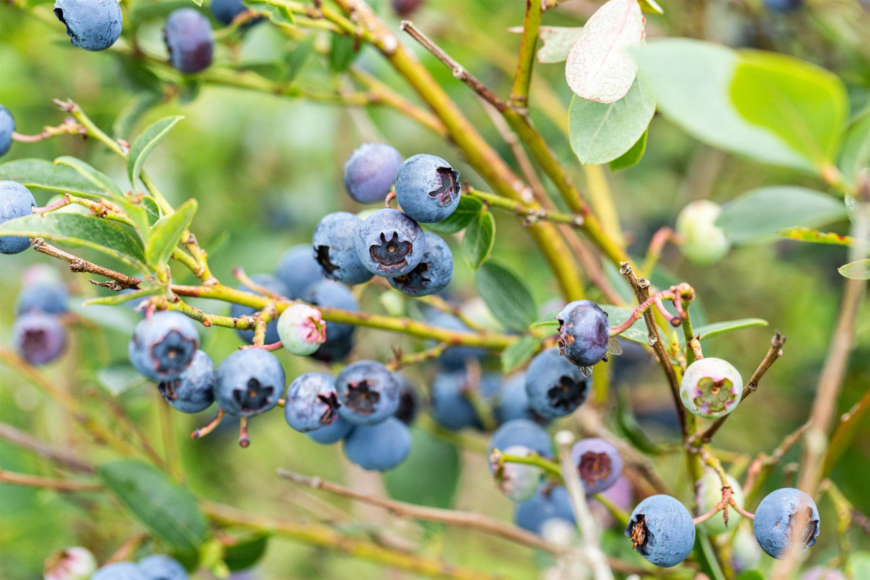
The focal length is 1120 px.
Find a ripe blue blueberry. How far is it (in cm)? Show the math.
Pixel: (661, 530)
Edges: (646, 498), (677, 563)
Span in the image = √((677 − 646)² + (563 − 498)²) = 72 px
Physical span ≈ 1.4 cm
Distance from the camera = focal length × physical span ÷ span in the image = 1120 × 1.4 ÷ 72 = 21.8 cm
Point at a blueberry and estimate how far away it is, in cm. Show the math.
Pixel: (339, 248)
Edges: (330, 213), (349, 284)
Span in the image = √((349 − 330)² + (284 − 213)²) = 73 px
Physical span ≈ 1.6 cm
Distance from the camera = focal length × physical span ÷ span in the image = 1120 × 1.6 ÷ 73 = 24.5 cm
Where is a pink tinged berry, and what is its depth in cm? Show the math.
Pixel: (711, 388)
Edges: (679, 395), (742, 381)
Span in the image = √((742 − 679)² + (395 − 381)²) = 65 px
Physical span ≈ 1.2 cm
Distance from the camera = focal length × physical span ÷ span in the image = 1120 × 1.2 ÷ 65 = 20.7 cm
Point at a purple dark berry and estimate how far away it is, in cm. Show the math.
Pixel: (427, 188)
Edges: (410, 157), (443, 218)
Span in the image = √((443 − 410)² + (218 − 157)²) = 69 px
Physical span ≈ 1.4 cm
Distance from the camera = focal length × physical span ÷ span in the image = 1120 × 1.4 ÷ 69 = 22.7 cm
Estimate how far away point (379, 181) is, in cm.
25.0
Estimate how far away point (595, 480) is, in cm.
25.4
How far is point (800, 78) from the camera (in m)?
0.165
